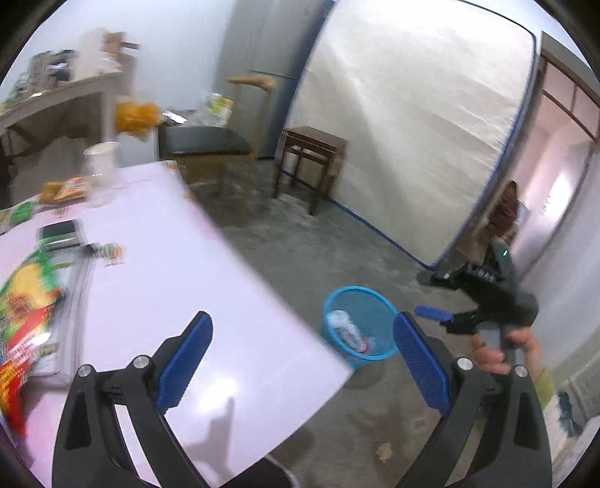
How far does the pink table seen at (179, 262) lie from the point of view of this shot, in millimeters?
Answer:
262 mm or so.
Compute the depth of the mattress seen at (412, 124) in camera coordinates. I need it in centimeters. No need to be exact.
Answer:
Its depth is about 102 cm.
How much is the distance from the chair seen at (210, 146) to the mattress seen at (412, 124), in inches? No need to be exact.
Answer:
Estimated: 41 in.
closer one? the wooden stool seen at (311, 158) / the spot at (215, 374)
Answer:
The spot at (215, 374) is nearer the lens.
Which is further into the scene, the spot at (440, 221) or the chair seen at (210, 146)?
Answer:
That would be the spot at (440, 221).
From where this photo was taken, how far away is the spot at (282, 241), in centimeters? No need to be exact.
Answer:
Roughly 109 cm.
